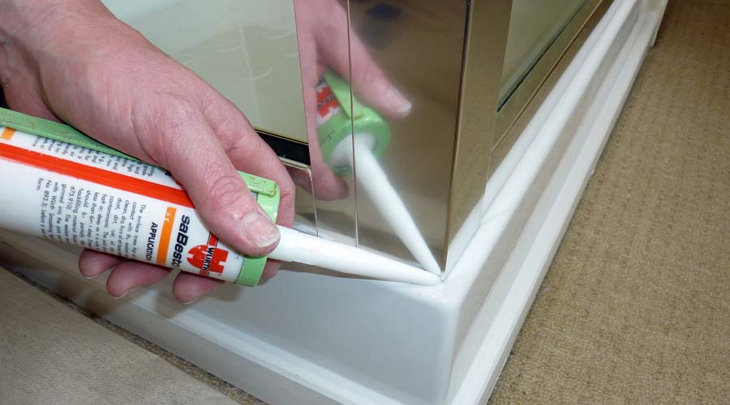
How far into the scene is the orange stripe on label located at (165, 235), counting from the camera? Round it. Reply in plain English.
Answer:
Its depth is about 37 cm.
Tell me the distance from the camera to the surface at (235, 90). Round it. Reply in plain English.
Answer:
Roughly 49 cm from the viewpoint.
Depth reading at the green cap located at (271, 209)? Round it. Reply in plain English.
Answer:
Around 38 cm.
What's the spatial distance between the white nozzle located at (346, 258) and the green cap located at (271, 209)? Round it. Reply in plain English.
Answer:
Straight line: 5 cm.
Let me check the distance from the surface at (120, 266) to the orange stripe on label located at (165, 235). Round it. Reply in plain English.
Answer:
Straight line: 9 cm.
